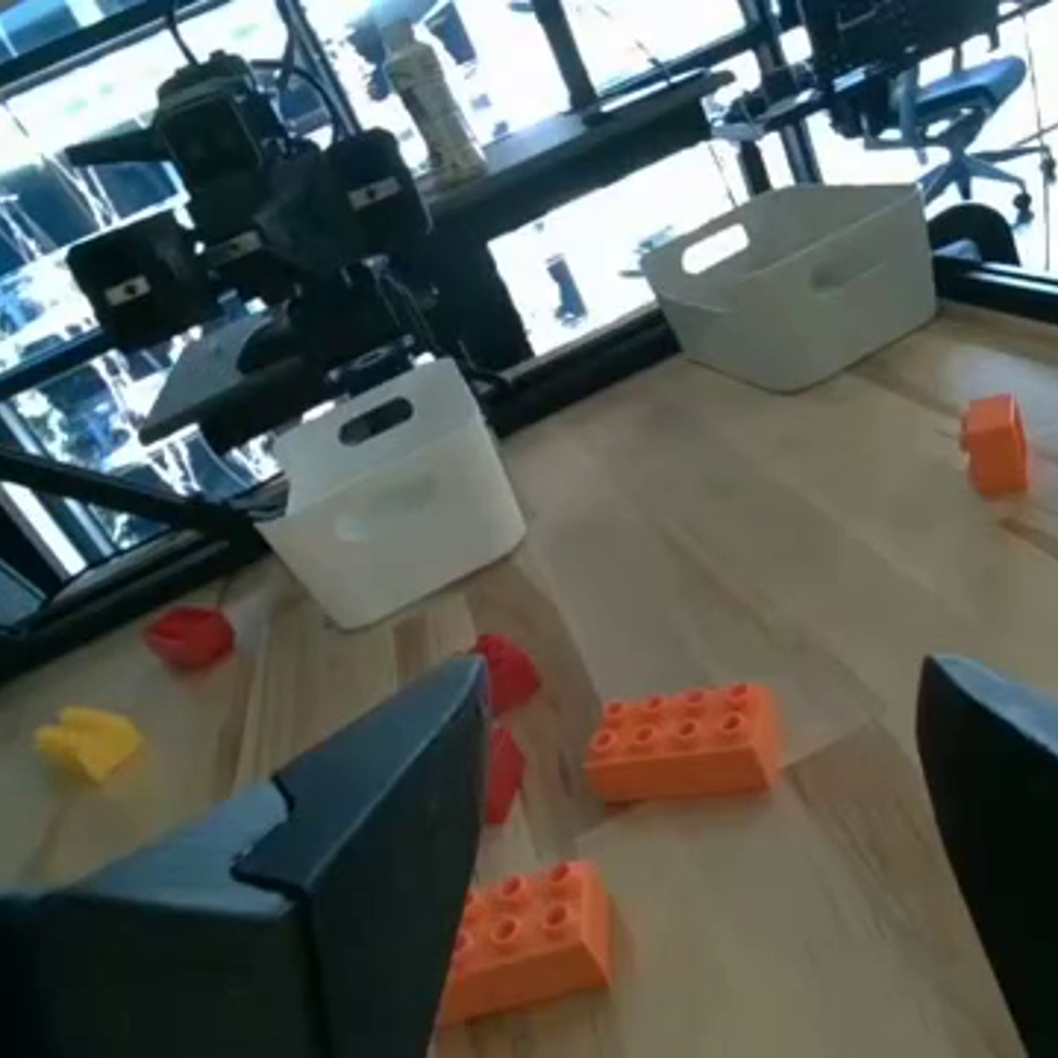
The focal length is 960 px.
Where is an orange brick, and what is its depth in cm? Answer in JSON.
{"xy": [994, 442], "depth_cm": 40.5}
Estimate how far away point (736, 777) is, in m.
0.32
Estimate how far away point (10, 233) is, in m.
3.15
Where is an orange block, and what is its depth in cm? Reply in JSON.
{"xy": [530, 956], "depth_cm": 27.1}
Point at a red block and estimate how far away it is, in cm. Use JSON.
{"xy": [509, 665], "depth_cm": 41.9}
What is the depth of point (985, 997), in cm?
22.9
